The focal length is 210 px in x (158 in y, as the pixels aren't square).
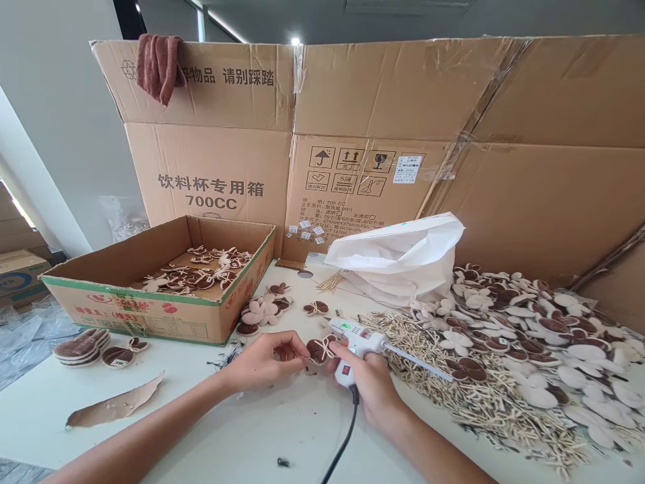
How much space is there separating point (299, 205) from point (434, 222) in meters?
0.36

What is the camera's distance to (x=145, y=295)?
29.1 cm

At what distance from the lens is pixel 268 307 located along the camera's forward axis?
0.47 m

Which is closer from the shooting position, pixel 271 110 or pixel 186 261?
pixel 271 110

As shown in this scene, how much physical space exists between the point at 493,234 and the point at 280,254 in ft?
2.08

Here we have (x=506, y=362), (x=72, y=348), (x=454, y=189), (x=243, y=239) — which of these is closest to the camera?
(x=72, y=348)

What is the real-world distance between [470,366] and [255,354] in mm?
387

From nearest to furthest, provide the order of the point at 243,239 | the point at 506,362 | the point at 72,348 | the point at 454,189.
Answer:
the point at 72,348 < the point at 506,362 < the point at 454,189 < the point at 243,239

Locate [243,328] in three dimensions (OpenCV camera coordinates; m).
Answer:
(-0.166, 0.240, 0.424)

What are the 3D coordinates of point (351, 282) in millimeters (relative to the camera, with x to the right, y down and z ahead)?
(83, 167, 673)

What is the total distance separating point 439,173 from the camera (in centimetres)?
56.5

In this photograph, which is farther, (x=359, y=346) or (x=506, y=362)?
(x=506, y=362)

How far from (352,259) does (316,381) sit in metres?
0.34

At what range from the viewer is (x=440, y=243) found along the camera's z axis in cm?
42.4

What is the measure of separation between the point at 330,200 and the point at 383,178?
0.508 feet

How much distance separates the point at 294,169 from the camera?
1.917ft

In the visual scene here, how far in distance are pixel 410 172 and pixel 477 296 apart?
1.484 feet

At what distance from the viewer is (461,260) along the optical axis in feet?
2.39

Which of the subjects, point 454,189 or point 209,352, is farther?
point 454,189

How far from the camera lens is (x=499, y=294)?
648 millimetres

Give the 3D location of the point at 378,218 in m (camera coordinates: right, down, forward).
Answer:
(0.155, -0.088, 0.642)

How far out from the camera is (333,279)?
67.1 cm

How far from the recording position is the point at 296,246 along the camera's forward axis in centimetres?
71.0
